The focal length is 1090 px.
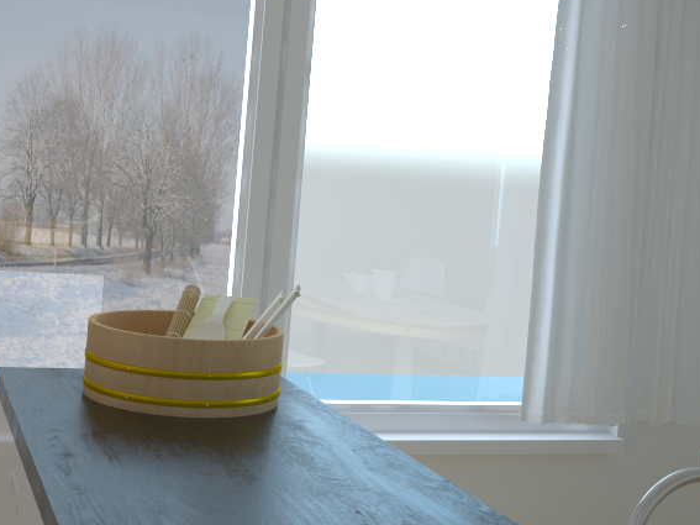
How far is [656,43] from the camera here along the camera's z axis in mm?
3919

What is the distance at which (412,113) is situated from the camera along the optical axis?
3734 millimetres

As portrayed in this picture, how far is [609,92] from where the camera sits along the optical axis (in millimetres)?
3803

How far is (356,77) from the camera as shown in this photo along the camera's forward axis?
364cm

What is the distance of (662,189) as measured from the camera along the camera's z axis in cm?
396

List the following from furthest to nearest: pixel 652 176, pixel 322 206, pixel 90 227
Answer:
pixel 652 176 > pixel 322 206 > pixel 90 227

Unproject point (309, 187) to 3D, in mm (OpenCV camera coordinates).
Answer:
(-136, -251, 3618)

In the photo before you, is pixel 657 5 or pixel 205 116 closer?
pixel 205 116

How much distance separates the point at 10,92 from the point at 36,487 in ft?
6.50

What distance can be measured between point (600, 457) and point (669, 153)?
43.9 inches

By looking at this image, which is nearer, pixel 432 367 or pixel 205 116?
pixel 205 116

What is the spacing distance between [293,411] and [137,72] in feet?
5.47

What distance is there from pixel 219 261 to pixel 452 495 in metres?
2.03

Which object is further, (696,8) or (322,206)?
(696,8)

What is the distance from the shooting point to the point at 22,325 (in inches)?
130

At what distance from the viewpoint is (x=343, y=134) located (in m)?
3.64

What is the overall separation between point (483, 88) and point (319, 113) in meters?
0.62

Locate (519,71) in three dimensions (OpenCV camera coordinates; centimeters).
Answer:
(60, -68, 387)

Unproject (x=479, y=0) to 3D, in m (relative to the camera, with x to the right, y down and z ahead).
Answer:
(0.45, -0.91, 3.79)

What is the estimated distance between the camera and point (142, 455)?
1652 millimetres

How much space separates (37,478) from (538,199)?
2602mm

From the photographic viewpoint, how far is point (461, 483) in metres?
3.84

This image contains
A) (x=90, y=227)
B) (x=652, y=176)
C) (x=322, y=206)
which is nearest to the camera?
(x=90, y=227)
